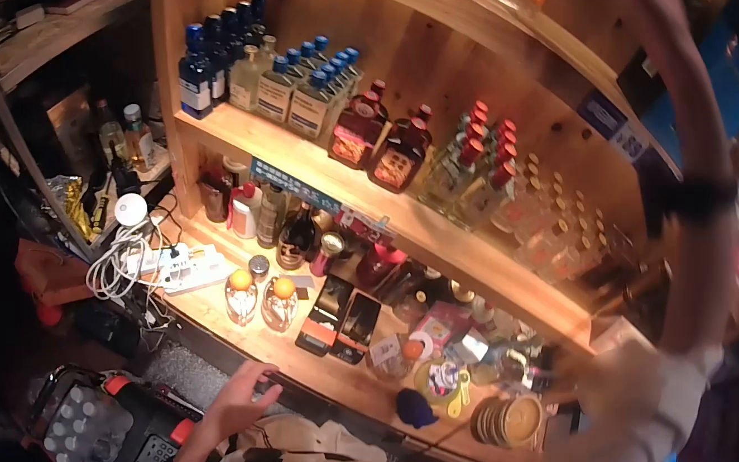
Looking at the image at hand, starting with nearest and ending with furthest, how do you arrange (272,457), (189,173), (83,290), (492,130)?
1. (272,457)
2. (492,130)
3. (189,173)
4. (83,290)

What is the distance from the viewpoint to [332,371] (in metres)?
0.785

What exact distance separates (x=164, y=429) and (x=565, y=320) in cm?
95.6

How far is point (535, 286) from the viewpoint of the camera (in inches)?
23.95

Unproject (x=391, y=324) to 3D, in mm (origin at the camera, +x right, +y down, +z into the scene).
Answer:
(62, 244, 880)

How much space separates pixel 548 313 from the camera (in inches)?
23.45

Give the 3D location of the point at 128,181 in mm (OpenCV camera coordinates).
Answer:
(-584, -130, 683)

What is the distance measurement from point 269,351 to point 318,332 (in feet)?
0.417

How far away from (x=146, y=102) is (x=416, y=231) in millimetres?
794

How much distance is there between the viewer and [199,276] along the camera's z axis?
0.735 m

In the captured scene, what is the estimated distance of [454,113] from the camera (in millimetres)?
641

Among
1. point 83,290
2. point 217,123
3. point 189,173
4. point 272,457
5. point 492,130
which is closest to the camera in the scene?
point 272,457

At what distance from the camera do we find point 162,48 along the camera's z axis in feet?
1.387

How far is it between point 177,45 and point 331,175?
0.360 metres

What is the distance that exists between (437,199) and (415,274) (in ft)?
0.784

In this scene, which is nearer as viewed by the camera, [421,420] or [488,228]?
[488,228]

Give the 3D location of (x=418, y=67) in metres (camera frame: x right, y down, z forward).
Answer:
(0.104, -0.314, 0.603)

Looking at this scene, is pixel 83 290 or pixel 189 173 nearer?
pixel 189 173

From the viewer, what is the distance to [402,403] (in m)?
0.768

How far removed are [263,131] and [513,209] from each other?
502mm

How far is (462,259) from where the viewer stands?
1.943 ft

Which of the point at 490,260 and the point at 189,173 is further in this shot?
the point at 189,173

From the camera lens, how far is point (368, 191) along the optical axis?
23.21 inches
